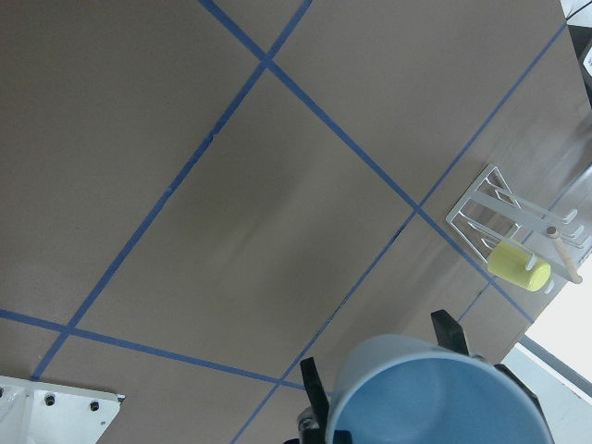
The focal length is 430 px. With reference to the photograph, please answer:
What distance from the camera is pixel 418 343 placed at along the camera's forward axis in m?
0.262

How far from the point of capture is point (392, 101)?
1.988 feet

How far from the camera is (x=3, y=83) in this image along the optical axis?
0.373m

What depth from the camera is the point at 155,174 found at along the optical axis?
0.480 m

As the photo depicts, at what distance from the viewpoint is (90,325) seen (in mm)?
526

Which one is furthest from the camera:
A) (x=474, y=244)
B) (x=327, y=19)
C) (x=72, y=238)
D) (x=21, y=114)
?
(x=474, y=244)

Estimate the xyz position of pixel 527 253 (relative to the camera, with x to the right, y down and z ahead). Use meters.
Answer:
(0.396, 0.050, 0.736)

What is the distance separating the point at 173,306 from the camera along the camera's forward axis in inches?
22.76

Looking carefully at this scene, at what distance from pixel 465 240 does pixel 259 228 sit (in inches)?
19.00

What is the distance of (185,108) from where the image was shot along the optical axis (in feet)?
1.521

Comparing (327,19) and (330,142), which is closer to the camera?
(327,19)

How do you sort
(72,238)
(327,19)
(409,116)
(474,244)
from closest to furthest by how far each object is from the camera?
(72,238) < (327,19) < (409,116) < (474,244)

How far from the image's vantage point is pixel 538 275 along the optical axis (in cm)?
73.1

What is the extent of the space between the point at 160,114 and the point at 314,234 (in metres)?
0.291

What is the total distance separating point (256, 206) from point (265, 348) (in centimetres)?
27.0

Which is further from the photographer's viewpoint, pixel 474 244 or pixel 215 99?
pixel 474 244

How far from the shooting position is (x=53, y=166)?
42.3cm

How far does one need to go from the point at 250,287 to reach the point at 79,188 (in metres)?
0.277

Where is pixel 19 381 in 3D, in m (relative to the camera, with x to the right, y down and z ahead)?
(-0.329, 0.187, 0.509)

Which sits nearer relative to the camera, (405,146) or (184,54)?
(184,54)

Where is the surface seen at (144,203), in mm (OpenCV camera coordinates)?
(-173, -24, 490)

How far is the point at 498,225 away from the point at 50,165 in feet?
2.725

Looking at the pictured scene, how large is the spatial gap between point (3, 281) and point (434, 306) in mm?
783
